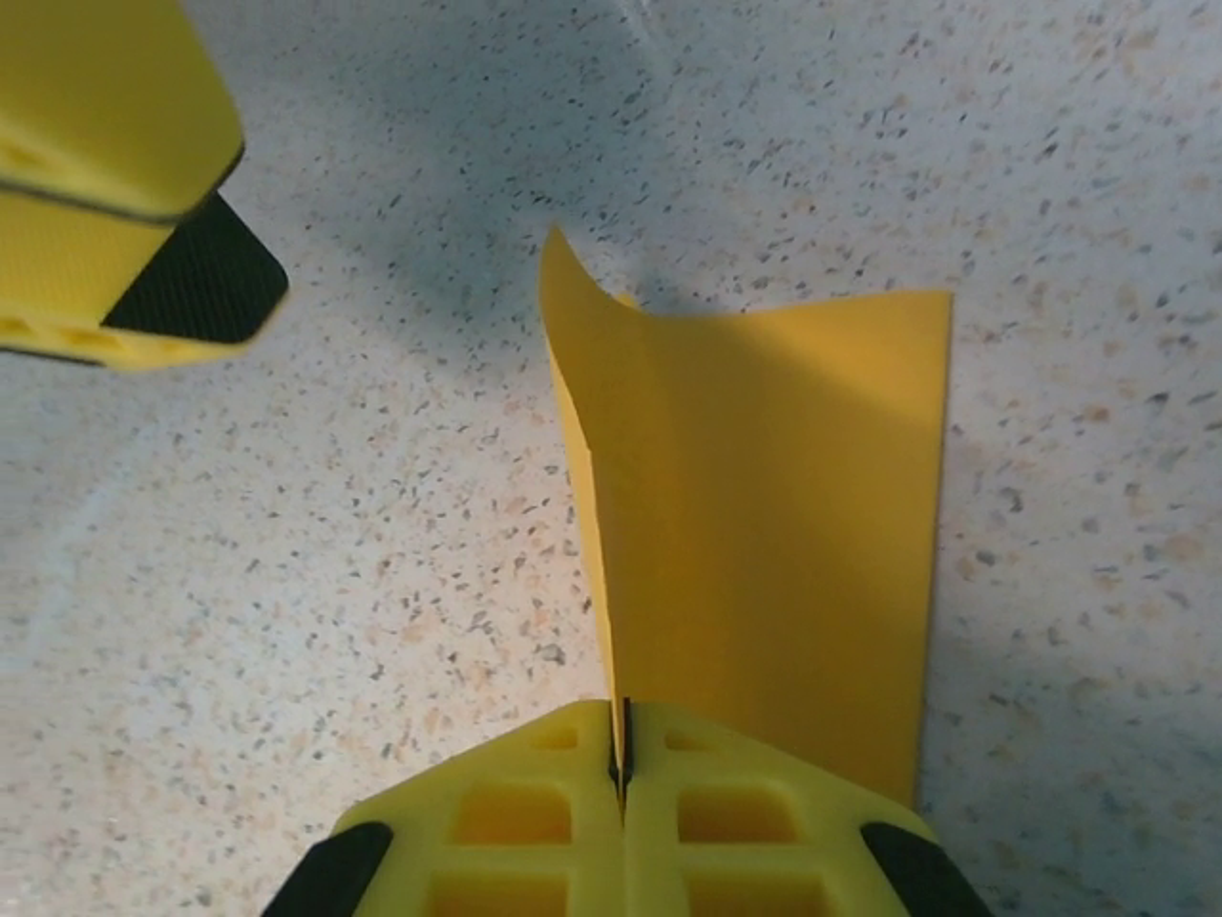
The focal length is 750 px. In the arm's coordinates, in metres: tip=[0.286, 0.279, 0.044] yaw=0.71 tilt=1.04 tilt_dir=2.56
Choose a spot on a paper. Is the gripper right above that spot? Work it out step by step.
Paper: at (783, 516)
Going straight down, the gripper lands at: (720, 778)
Gap right in the image: about 0.016 m
Gap up in the image: about 0.043 m
Image right, in the arm's axes = (cos(yaw), sin(yaw)) = (cos(0.71), sin(0.71)) = (0.758, 0.652)
Image up, in the arm's axes = (-sin(yaw), cos(yaw)) = (-0.652, 0.758)
Move = gap right * image right + gap up * image up = 0.016 * (0.758, 0.652) + 0.043 * (-0.652, 0.758) = (-0.016, 0.043) m
Target = tip + move = (0.286, 0.279) + (-0.016, 0.043) = (0.270, 0.322) m
Length of the move = sqrt((-0.016)^2 + 0.043^2) = 0.046 m
Lined up (within 0.02 m)? 0.046 >= 0.02, so no
